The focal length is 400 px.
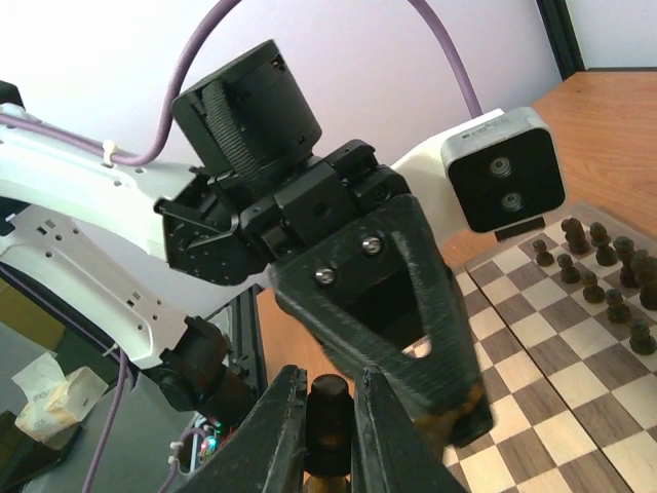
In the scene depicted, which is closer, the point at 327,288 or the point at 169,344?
the point at 327,288

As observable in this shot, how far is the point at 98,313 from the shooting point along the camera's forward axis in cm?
40.3

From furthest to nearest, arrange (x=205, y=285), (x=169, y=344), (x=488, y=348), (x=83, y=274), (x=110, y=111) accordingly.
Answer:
(x=205, y=285)
(x=110, y=111)
(x=169, y=344)
(x=83, y=274)
(x=488, y=348)

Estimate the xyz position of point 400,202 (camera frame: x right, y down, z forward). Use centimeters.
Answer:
(2.8, -1.6, 15.6)

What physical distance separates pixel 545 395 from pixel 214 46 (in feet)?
2.10

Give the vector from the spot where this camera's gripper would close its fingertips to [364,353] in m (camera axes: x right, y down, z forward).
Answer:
(0.010, 0.001, 0.029)

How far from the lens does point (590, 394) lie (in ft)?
0.93

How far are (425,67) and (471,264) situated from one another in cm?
42.5

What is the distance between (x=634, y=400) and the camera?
0.27 metres

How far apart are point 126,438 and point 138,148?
1.536ft

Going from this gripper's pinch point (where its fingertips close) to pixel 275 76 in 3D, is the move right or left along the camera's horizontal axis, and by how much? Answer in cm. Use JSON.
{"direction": "left", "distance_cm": 2.8}

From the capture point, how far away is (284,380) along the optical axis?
0.08 metres

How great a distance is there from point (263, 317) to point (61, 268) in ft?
1.14

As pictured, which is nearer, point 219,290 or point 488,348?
point 488,348

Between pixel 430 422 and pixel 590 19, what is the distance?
32.10 inches

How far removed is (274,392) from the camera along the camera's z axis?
0.242ft

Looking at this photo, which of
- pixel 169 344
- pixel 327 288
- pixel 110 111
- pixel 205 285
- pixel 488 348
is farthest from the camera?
pixel 205 285

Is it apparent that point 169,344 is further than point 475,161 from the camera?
Yes

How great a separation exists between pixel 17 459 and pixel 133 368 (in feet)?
0.96

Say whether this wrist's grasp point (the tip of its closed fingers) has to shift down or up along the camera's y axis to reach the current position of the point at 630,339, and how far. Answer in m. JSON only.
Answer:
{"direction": "down", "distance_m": 0.036}

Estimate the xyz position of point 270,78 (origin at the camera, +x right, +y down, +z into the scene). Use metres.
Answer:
(-0.028, -0.082, 0.197)

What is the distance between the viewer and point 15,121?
29.7 centimetres

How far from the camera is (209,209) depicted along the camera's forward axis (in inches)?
10.76

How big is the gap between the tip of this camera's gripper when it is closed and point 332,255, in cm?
6.5

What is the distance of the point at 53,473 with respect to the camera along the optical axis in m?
0.68

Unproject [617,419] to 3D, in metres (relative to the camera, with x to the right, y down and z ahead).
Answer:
(0.192, 0.116, 0.263)

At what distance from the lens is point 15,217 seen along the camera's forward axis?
35.4 cm
